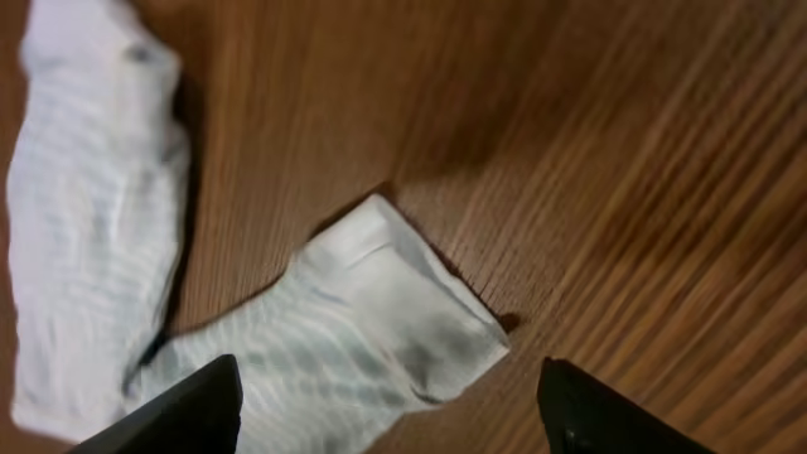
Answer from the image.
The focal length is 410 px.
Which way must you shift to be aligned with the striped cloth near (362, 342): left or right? Left
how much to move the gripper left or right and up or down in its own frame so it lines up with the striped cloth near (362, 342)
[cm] Left by 1.5 cm / down by 3.9 cm
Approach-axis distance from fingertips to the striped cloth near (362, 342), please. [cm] ~5.7 cm
